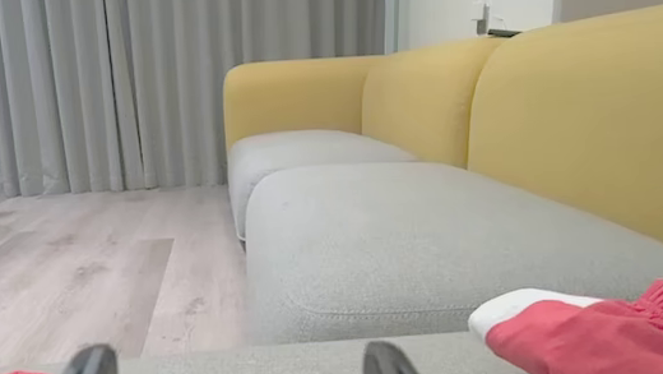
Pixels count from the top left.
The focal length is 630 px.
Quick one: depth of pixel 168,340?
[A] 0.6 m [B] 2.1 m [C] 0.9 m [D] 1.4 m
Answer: [D] 1.4 m
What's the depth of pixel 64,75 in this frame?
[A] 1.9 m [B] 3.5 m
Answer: [B] 3.5 m
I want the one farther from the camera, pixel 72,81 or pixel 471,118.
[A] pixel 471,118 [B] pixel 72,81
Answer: [B] pixel 72,81
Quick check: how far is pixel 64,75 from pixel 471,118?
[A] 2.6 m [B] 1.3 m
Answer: [A] 2.6 m
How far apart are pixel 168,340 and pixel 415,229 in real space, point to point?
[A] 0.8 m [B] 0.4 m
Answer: [A] 0.8 m
